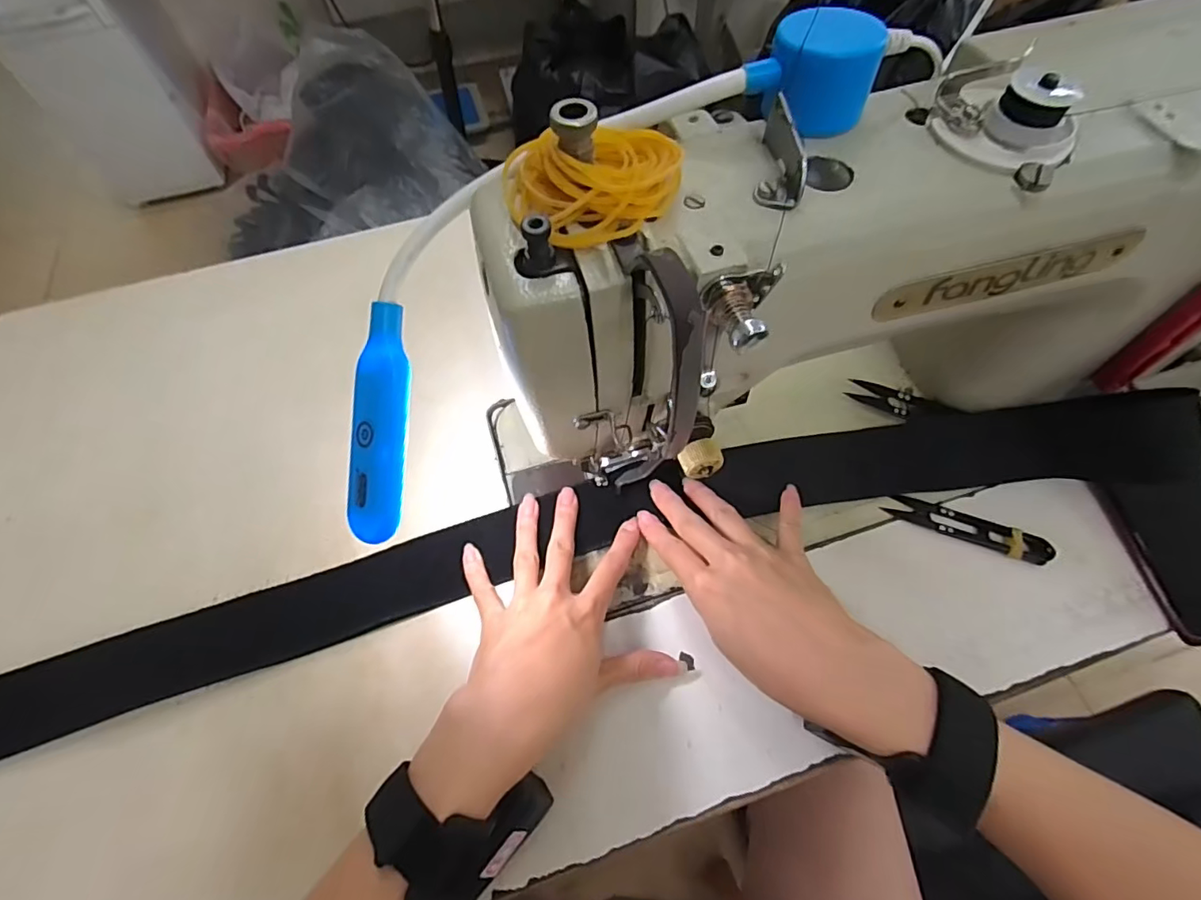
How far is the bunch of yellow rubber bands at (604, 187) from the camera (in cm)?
19.0
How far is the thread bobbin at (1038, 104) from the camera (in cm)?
20.3
